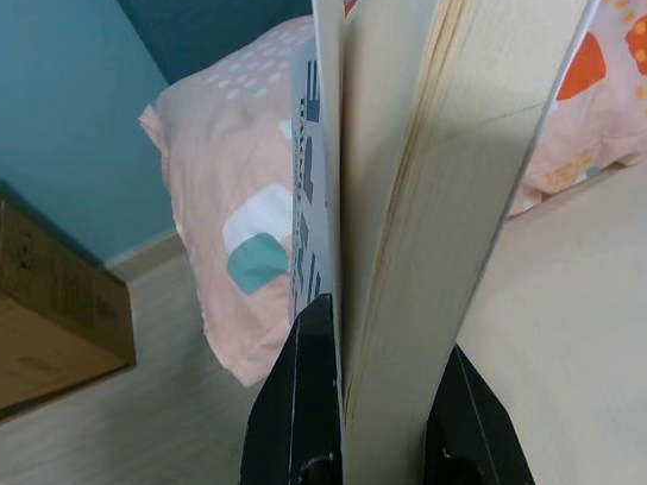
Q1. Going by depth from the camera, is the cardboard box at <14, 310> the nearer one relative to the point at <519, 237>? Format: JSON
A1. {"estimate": false}

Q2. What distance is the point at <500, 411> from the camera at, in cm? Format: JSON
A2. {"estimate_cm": 7.0}

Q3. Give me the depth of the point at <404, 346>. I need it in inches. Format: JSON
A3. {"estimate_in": 2.5}

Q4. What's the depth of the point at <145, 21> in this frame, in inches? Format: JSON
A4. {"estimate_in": 23.5}

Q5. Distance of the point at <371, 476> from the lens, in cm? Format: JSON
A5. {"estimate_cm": 6.9}

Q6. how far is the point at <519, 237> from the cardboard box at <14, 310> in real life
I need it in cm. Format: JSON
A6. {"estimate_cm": 69.5}

